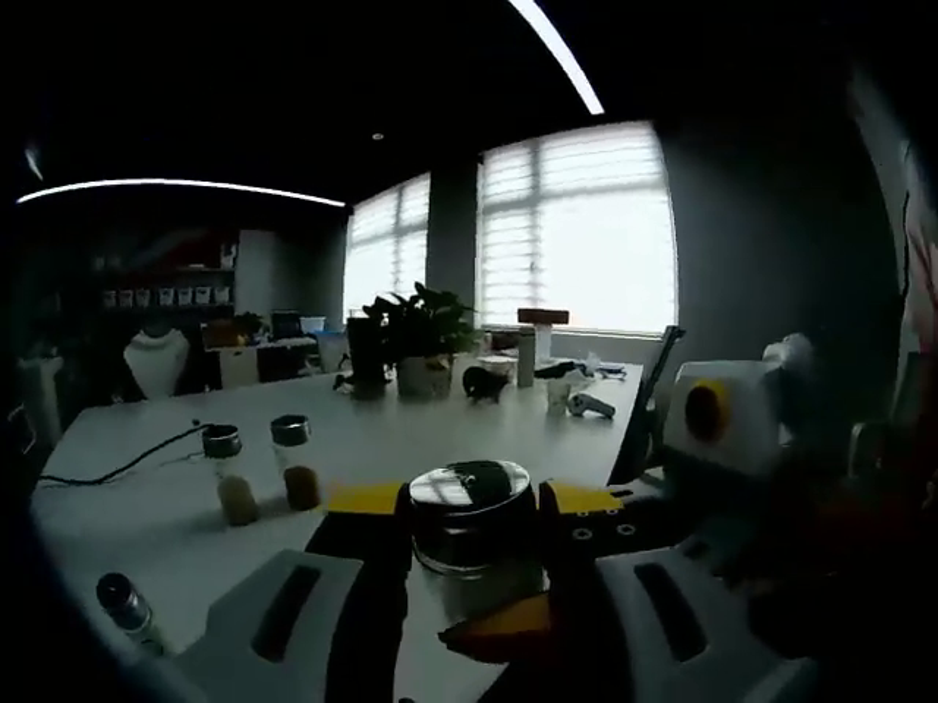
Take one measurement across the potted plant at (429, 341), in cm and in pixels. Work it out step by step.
Physical size ≈ 33.5 cm
Edge pixels: (412, 295), (448, 391)
Size in pixels = √((448 - 412)² + (391 - 295)²) = 103 px
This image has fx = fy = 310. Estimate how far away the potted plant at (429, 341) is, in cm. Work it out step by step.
Distance = focal length × physical size / size in pixels = 310 × 33.5 / 103 = 100.8 cm
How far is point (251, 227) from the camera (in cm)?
370.3
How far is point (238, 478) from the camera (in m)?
0.262
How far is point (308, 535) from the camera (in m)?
0.275
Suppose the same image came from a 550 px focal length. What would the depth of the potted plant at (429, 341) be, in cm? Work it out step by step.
Distance = focal length × physical size / size in pixels = 550 × 33.5 / 103 = 178.9 cm
